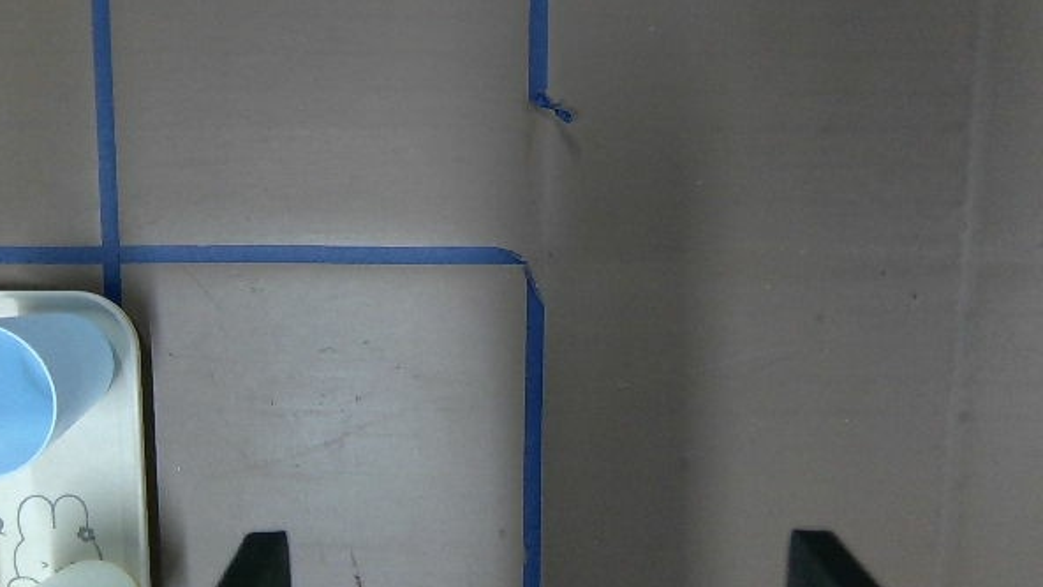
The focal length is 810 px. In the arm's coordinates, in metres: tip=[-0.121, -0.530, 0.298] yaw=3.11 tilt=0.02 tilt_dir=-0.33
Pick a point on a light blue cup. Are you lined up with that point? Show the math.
Light blue cup: pixel (4, 383)
Spot straight below the gripper: (516, 303)
Offset right in the image ≈ -0.281 m
Offset up in the image ≈ -0.040 m
Image right, in the arm's axes = (cos(yaw), sin(yaw)) = (cos(3.11), sin(3.11)) = (-1.000, 0.032)
Image up, in the arm's axes = (-sin(yaw), cos(yaw)) = (-0.032, -1.000)
Move = offset right × image right + offset up × image up = -0.281 × (-1.000, 0.032) + (-0.040) × (-0.032, -1.000) = (0.282, 0.031) m
Target = tip + move = (-0.121, -0.530) + (0.282, 0.031) = (0.161, -0.499) m
Length of the move = √(0.282² + 0.031²) = 0.284 m
Lined up (within 0.02 m)? 0.284 ≥ 0.02, so no
